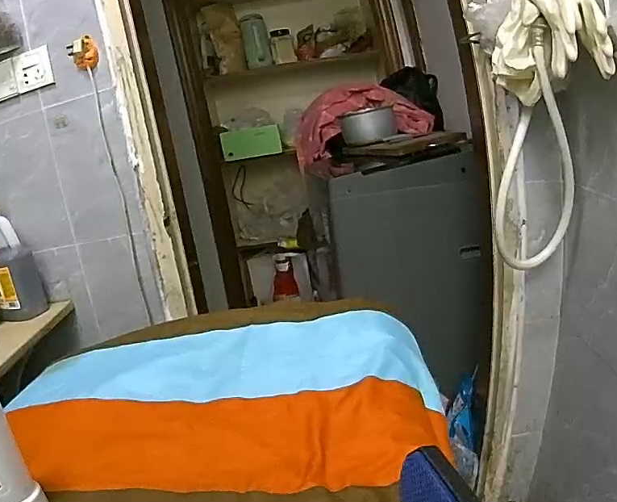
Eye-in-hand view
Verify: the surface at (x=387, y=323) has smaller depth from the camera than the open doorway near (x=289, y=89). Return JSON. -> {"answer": true}
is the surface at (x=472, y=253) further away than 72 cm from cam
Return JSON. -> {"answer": true}
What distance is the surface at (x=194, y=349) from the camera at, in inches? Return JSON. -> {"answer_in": 25.1}
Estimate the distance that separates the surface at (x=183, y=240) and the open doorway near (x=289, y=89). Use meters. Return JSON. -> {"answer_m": 1.368}
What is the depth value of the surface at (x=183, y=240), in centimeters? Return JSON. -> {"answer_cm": 102.6}
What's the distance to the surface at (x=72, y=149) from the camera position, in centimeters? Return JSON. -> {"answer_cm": 89.7}
